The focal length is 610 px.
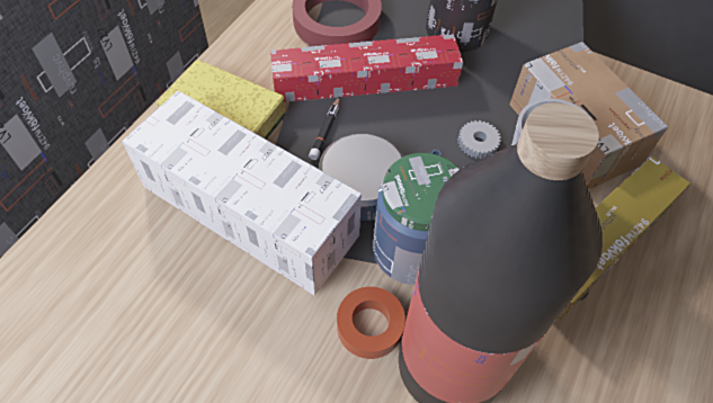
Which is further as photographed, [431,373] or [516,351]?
[431,373]

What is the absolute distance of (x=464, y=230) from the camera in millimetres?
303

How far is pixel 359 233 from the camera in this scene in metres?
0.584

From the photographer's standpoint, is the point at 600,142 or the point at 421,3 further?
the point at 421,3

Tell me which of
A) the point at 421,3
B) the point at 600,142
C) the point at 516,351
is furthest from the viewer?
the point at 421,3

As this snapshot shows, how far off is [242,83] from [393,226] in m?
0.260

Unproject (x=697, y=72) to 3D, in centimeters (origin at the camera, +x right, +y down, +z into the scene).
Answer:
(53.7, -20.3, 97.1)

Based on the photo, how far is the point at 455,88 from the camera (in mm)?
686

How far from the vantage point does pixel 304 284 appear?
54.2 cm

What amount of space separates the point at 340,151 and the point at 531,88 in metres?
0.207

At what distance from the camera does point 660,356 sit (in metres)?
0.530

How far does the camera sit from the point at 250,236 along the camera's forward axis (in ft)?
1.748

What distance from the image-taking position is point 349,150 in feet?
1.945

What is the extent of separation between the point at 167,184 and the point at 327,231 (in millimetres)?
165

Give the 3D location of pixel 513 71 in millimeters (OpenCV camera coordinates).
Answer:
(179, -149, 702)

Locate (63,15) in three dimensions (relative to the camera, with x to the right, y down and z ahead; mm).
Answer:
(-390, -248, 804)

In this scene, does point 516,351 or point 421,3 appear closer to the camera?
point 516,351

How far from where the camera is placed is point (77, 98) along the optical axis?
89.4 centimetres

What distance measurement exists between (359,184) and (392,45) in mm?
183

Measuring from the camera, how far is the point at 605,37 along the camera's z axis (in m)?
1.004

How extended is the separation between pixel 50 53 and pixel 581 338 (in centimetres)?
73.6

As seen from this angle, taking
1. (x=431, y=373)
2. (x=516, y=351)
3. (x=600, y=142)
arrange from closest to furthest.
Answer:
1. (x=516, y=351)
2. (x=431, y=373)
3. (x=600, y=142)

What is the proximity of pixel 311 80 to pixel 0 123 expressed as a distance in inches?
17.38
